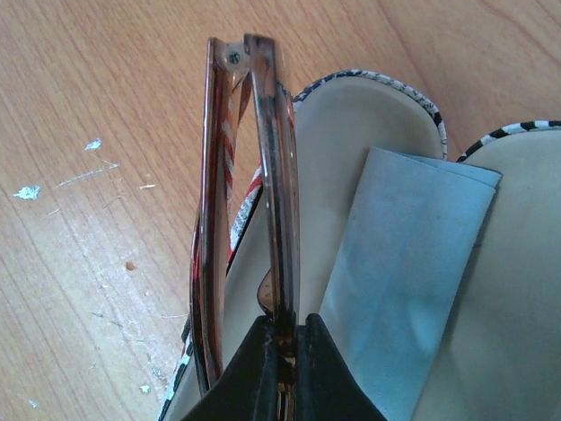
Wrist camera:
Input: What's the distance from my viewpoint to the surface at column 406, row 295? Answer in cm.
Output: 10.1 cm
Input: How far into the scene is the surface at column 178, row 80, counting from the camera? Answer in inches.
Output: 5.7 in
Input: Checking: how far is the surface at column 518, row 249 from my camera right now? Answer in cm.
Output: 9.1 cm
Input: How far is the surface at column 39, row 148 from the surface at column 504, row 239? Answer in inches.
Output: 7.1 in
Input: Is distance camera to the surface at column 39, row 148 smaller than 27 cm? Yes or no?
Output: yes
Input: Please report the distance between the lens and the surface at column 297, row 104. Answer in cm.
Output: 10.3 cm
